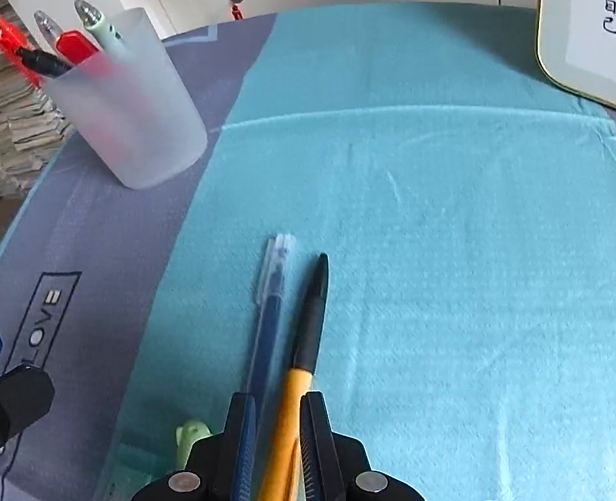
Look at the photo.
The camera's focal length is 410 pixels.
Query: I'd like the distance from the camera to pixel (609, 449). Use cm.
Result: about 10.6 cm
Query: I'd like the distance from the camera to pixel (306, 44). Use cm.
Result: about 30.0 cm
Query: I'd like the distance from the camera to pixel (482, 320). Use cm.
Result: about 14.8 cm
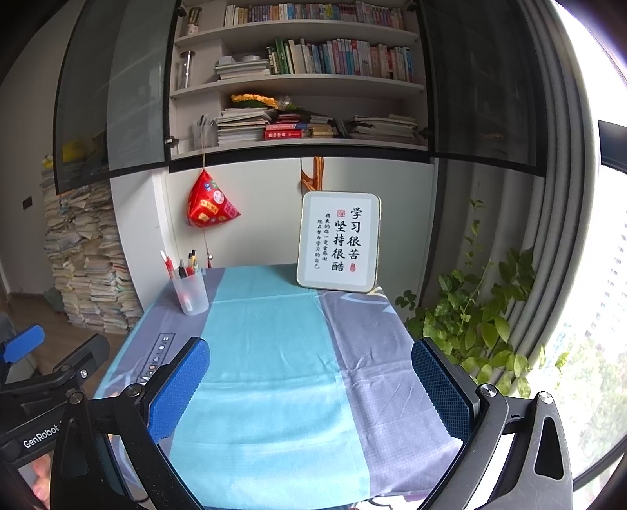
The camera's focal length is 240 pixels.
Query: I'd like the distance from the camera to pixel (361, 70). Use cm.
Result: about 75.0 cm
Query: I'd like the distance from the camera to pixel (225, 363). Use cm.
Result: about 37.4 cm
Query: I'd like the distance from the camera to pixel (310, 160). Use cm.
Result: about 78.4 cm
